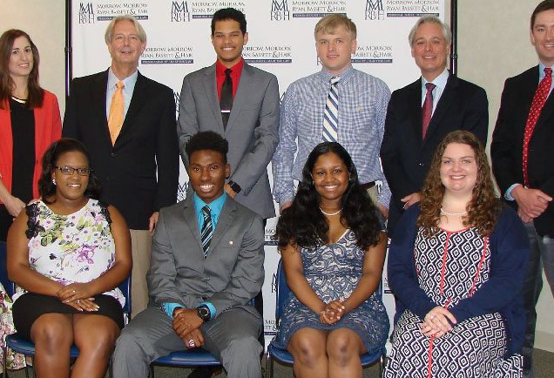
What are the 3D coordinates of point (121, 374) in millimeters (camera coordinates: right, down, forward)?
(-656, 780, 2961)

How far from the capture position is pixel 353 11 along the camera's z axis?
15.5ft

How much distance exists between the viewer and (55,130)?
13.2 ft

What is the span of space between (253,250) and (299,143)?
920 millimetres

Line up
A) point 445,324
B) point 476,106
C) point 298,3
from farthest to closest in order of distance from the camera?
point 298,3
point 476,106
point 445,324

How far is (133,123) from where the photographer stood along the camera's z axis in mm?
3906

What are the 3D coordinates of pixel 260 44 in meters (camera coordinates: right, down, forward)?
(-0.12, -0.97, 4.77)

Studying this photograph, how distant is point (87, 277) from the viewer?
3287 millimetres

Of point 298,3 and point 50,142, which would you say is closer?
point 50,142

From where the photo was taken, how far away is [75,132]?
13.0 ft

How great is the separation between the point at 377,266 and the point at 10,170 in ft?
6.83

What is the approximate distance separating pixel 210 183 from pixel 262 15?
1.82 meters

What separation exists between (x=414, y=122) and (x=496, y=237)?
927mm

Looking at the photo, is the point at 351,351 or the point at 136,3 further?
the point at 136,3

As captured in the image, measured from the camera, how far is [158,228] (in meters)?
3.40

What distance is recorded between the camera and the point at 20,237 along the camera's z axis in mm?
3261

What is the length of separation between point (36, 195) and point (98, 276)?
90 cm

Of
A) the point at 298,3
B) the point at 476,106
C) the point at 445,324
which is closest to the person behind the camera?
the point at 445,324

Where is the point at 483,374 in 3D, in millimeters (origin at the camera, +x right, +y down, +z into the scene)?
(826, 740, 2863)

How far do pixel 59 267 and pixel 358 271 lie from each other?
1.39 meters

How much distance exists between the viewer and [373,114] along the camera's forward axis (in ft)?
13.1

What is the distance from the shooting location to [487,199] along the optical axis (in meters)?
3.11

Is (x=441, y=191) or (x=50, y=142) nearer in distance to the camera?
(x=441, y=191)
